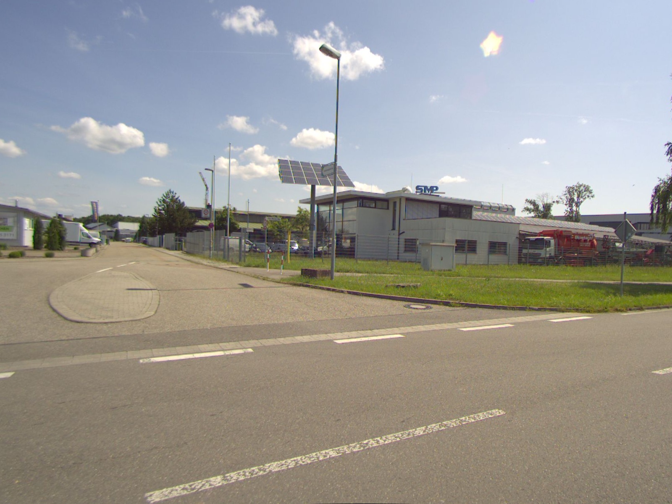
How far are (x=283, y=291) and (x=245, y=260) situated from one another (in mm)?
11200

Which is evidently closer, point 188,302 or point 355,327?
point 355,327

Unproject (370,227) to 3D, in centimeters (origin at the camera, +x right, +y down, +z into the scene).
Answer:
(381, -254, 4465)

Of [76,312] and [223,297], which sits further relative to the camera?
[223,297]

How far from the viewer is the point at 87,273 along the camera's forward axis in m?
15.5

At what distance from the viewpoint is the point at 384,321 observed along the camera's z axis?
9031 mm

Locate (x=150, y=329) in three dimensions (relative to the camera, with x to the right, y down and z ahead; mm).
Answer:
(-3352, 1361, 7778)

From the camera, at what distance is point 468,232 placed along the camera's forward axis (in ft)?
128

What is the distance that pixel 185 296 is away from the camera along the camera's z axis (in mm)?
11243

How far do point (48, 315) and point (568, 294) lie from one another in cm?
1428

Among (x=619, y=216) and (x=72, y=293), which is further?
(x=619, y=216)

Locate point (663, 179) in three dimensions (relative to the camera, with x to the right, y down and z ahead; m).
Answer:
(19.98, -4.27, 23.86)

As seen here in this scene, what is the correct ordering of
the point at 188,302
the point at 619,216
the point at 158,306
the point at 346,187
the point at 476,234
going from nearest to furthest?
the point at 158,306
the point at 188,302
the point at 619,216
the point at 476,234
the point at 346,187

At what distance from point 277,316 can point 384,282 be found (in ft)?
17.1

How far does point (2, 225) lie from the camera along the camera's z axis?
48.8 meters

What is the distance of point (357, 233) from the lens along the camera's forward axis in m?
44.0

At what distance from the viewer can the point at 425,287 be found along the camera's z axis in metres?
12.6

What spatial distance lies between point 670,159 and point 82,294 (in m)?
28.3

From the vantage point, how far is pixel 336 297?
38.9ft

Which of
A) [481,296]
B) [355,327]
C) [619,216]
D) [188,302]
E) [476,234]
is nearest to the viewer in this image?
[355,327]

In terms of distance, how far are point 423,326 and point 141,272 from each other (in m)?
12.4

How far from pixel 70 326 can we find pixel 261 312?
350cm

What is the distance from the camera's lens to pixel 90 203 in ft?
222
